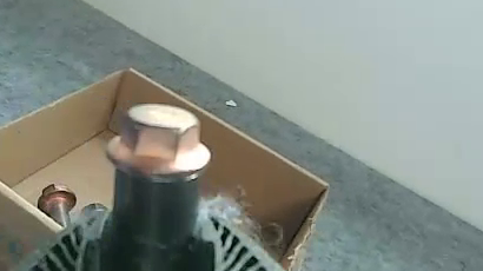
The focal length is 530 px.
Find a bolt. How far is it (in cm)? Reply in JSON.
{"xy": [58, 198], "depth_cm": 28.1}
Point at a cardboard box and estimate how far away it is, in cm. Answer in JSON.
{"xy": [45, 151], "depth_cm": 31.5}
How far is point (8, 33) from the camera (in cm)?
45.1
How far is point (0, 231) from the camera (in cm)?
22.9
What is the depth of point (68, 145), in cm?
33.9
